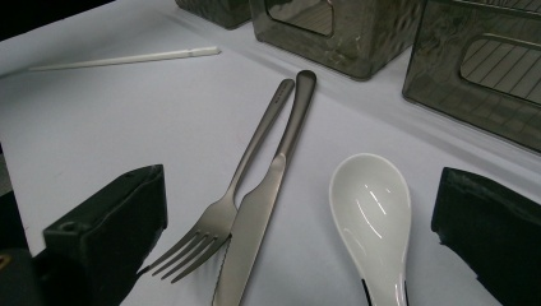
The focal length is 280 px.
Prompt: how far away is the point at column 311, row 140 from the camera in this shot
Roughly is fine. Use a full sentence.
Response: From where the picture was taken, the point at column 311, row 140 is about 20 centimeters away.

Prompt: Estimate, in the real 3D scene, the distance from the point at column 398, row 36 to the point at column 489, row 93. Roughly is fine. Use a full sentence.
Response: The 3D distance between the point at column 398, row 36 and the point at column 489, row 93 comes to 10 centimeters.

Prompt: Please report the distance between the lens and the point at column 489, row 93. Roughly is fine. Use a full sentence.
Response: The picture puts the point at column 489, row 93 at a depth of 17 centimeters.

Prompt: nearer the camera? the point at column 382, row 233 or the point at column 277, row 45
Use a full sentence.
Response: The point at column 382, row 233 and the point at column 277, row 45 differ in depth, and the closer of them is the point at column 382, row 233.

